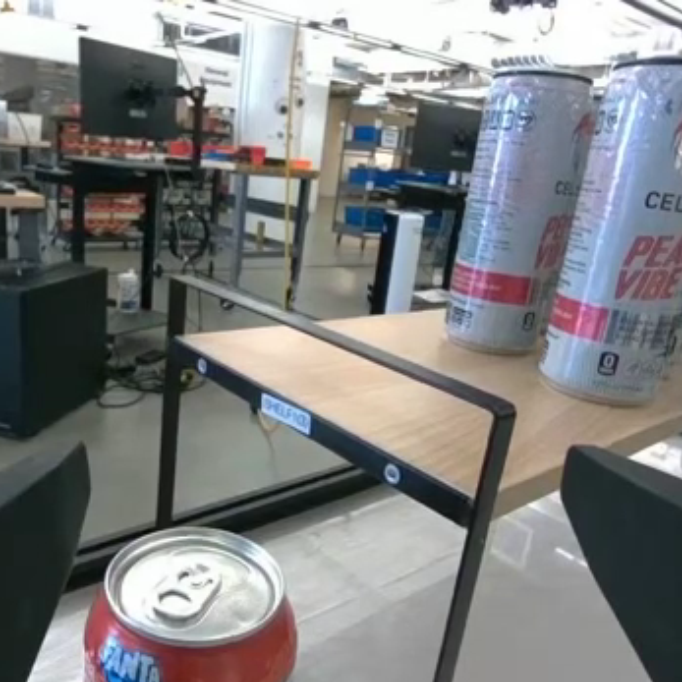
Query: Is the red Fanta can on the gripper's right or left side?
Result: Left.
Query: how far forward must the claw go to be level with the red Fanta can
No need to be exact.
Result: 5 cm.
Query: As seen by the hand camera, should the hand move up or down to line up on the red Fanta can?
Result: Down.
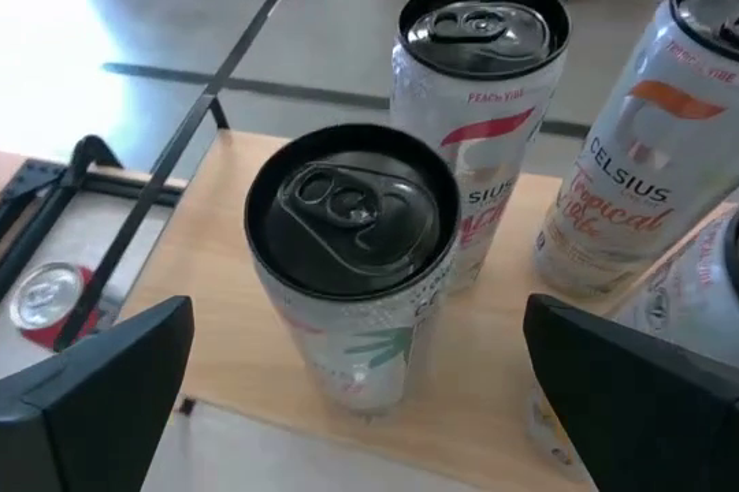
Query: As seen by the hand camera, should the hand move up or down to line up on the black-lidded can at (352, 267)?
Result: Up.
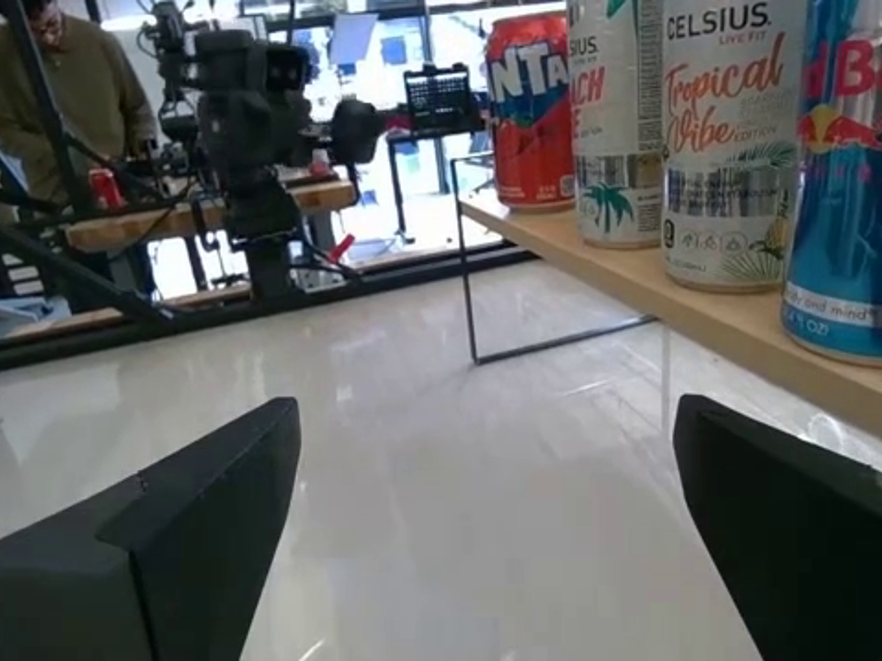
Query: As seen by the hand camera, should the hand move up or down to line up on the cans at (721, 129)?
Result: Up.
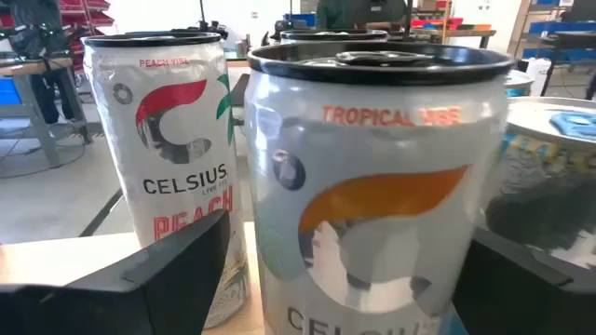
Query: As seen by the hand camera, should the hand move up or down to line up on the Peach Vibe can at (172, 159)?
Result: Up.
